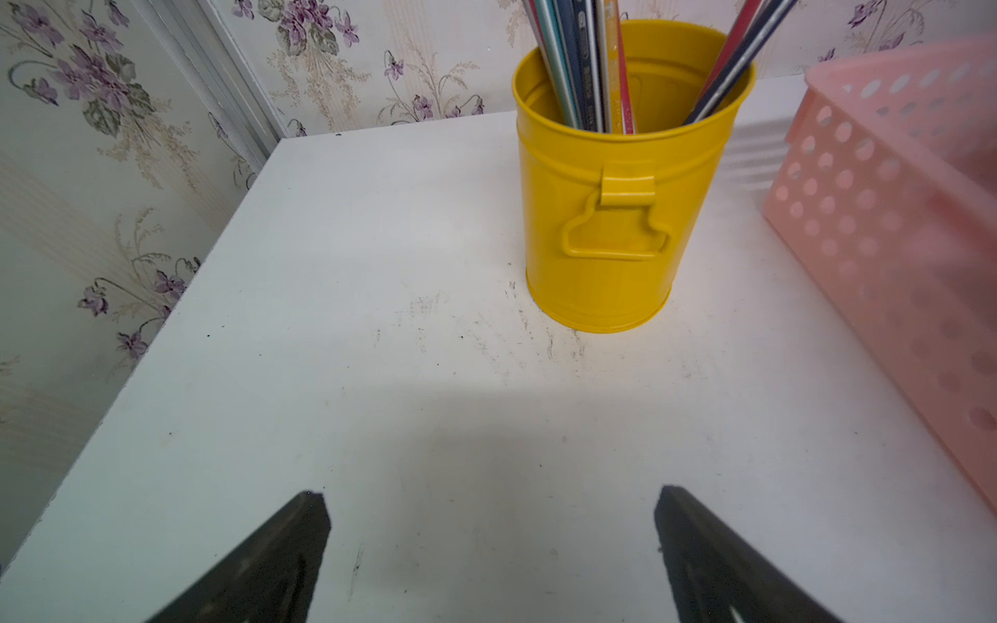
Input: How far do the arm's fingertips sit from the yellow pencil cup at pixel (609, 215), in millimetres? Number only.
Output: 101
